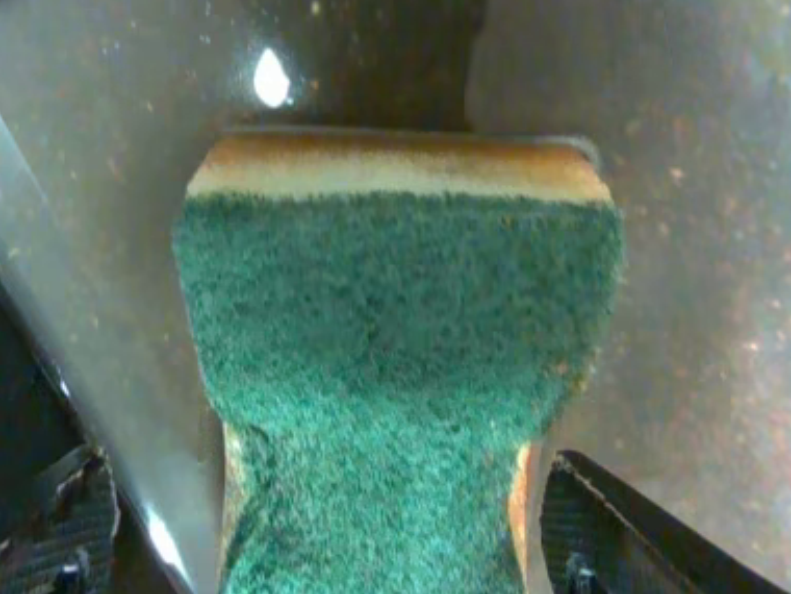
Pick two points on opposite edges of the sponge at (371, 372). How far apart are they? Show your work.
Physical size: about 5.1 cm
Opposite edges: (202, 372), (585, 372)
Apparent size = 585 - 202 = 383 px
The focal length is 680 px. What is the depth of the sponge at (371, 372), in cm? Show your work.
Distance from the camera = focal length * physical size / apparent size = 680 * 5.1 / 383 = 9.1 cm
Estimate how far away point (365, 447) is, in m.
0.09
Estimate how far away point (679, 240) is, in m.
0.11
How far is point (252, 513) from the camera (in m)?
0.10
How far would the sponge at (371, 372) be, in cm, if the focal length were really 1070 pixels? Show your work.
Distance from the camera = focal length * physical size / apparent size = 1070 * 5.1 / 383 = 14.2 cm
